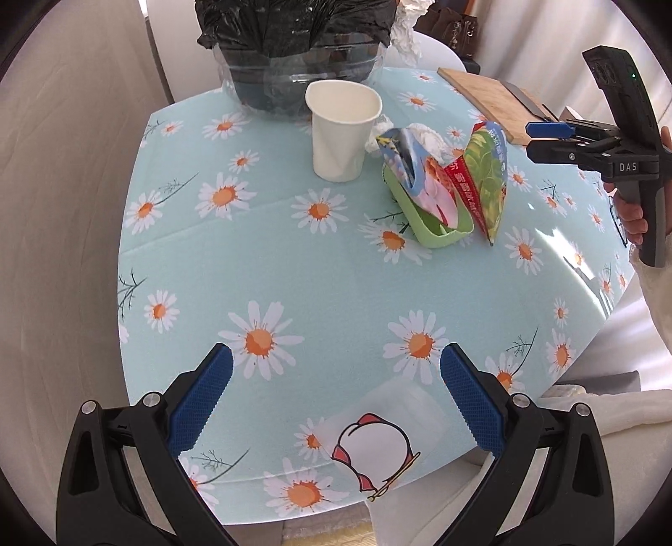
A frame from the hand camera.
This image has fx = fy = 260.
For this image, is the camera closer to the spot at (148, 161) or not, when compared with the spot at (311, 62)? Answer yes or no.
No.
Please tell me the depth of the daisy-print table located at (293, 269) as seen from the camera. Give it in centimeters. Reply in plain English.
As far as I can tell, the daisy-print table located at (293, 269) is 22.1 cm from the camera.
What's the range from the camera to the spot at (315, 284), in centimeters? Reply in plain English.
In this image, the depth of the spot at (315, 284) is roughly 21.7 cm.
